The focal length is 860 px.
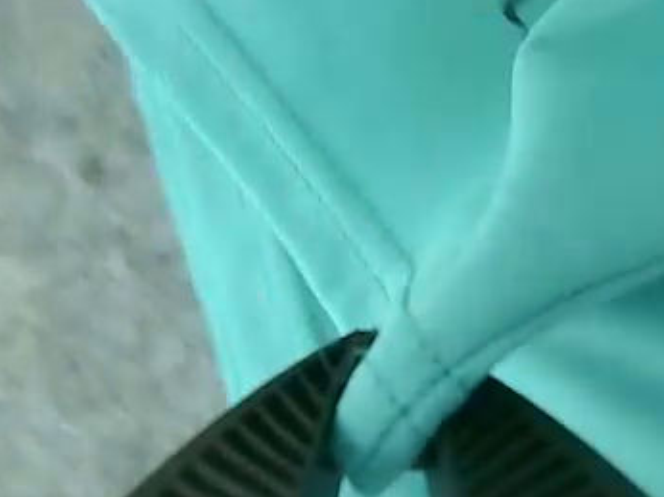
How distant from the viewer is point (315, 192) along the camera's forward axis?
0.16m

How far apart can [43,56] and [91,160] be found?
0.079 feet

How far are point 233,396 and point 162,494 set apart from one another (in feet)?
0.29

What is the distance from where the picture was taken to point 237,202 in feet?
0.58

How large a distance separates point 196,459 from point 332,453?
17 millimetres

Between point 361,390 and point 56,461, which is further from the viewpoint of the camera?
point 56,461

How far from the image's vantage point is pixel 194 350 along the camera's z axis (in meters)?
0.19

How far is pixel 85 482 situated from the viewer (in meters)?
0.20

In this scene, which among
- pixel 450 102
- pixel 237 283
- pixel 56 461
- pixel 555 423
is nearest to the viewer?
pixel 555 423

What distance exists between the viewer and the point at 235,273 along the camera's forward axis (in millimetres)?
180

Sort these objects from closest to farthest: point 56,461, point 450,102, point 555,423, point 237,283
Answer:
point 555,423, point 450,102, point 237,283, point 56,461

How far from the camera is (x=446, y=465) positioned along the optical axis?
105 mm

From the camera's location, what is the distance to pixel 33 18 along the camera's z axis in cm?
19.1

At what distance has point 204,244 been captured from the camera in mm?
186

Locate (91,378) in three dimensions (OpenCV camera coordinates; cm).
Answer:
(-5.1, 2.8, 19.7)

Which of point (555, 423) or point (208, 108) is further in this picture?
point (208, 108)

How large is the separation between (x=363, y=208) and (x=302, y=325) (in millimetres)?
27

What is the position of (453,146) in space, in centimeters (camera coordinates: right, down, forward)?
(2.2, -1.8, 15.5)

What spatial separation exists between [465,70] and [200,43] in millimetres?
51

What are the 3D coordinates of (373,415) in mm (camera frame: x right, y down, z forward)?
(5, 21, 113)

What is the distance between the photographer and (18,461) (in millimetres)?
203

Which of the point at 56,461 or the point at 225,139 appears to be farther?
the point at 56,461

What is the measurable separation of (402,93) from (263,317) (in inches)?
2.07
